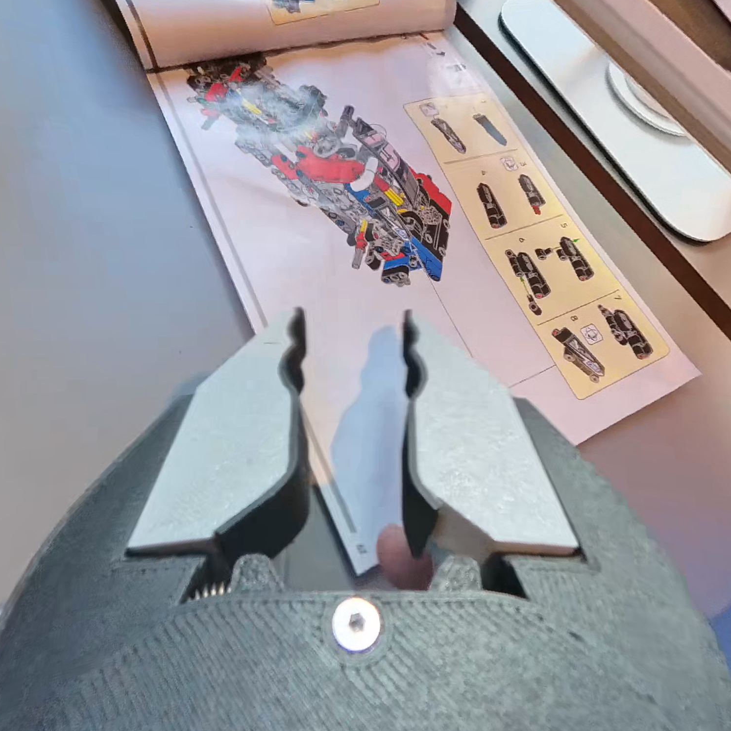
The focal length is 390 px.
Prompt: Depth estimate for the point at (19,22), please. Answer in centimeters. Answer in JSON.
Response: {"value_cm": 18.2}

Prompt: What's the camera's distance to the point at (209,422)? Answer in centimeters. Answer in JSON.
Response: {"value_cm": 8.6}

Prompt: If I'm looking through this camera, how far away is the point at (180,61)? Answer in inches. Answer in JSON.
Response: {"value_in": 7.4}

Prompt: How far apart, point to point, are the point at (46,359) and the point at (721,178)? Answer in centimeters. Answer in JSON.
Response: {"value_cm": 40.5}

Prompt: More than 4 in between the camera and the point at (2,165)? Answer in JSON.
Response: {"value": true}

